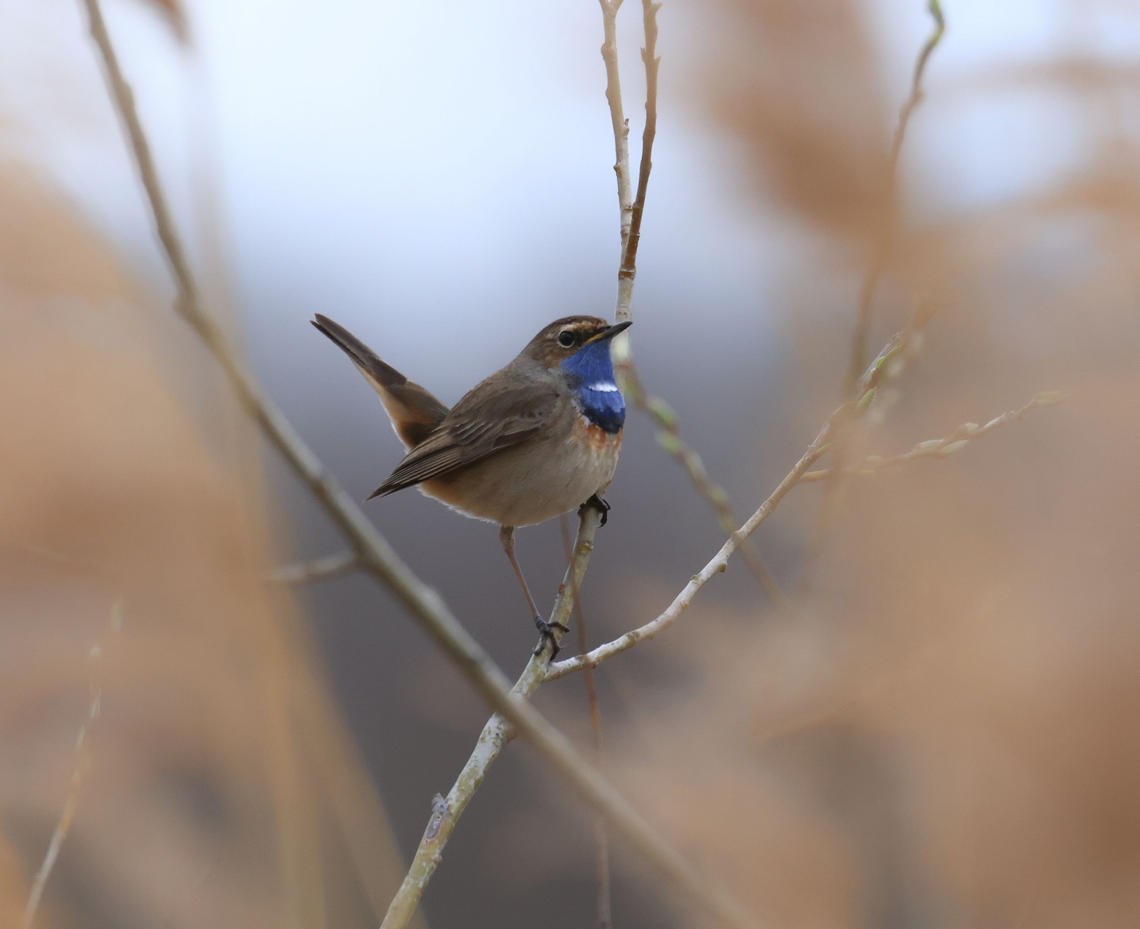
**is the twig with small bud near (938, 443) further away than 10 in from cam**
yes

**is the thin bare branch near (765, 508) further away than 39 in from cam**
no

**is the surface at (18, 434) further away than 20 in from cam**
no

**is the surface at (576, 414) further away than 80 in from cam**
no

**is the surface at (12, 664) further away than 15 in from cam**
yes

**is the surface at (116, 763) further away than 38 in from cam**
no

